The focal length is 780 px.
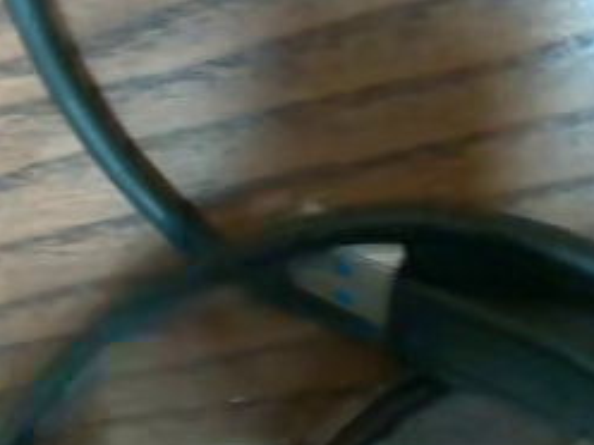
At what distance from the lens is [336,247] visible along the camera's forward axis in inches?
3.49

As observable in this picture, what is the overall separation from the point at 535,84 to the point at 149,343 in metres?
0.055

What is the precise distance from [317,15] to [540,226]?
0.034 meters

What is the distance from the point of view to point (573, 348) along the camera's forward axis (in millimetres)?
74

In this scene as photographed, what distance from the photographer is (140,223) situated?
0.094 m

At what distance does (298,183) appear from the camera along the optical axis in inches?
3.53

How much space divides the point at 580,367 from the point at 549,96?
0.096ft

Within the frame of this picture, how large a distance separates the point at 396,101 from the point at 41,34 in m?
0.041

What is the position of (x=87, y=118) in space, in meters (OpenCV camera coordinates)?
(-0.024, -0.012, 0.091)

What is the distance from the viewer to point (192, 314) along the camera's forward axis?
0.095m

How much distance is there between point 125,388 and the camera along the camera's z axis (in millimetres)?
99

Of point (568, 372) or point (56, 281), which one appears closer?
point (568, 372)

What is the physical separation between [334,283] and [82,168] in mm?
33

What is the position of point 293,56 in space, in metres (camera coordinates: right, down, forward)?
(0.000, -0.018, 0.086)

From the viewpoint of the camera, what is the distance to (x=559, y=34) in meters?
0.082

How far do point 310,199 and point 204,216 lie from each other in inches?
0.50

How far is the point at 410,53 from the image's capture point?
0.084 metres

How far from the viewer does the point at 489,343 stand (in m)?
0.077

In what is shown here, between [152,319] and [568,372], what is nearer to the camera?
[568,372]

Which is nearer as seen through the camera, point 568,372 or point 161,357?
point 568,372

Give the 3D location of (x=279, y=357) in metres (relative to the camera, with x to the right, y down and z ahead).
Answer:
(-0.002, 0.017, 0.095)
